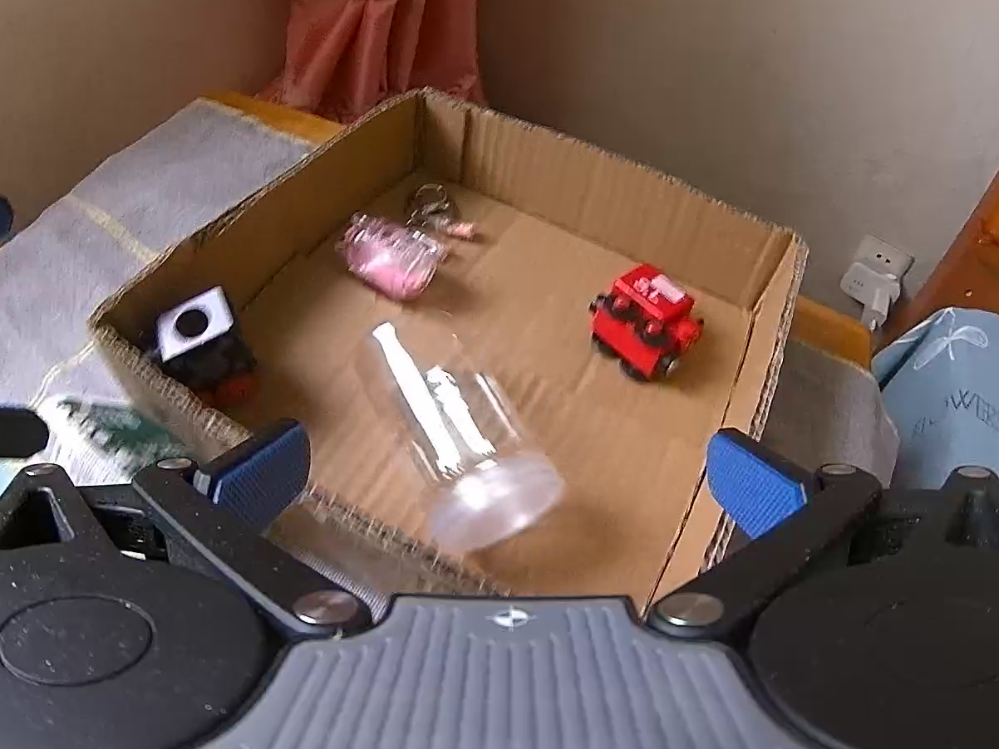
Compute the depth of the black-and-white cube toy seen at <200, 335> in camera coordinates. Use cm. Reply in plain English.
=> It's about 24 centimetres away.
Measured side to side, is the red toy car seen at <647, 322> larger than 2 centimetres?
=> yes
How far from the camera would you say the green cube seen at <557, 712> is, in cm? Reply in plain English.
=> I can't see the green cube here.
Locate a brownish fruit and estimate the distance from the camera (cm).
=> I don't see a brownish fruit.
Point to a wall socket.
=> <887, 255>
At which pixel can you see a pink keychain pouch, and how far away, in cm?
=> <393, 260>, 32 centimetres
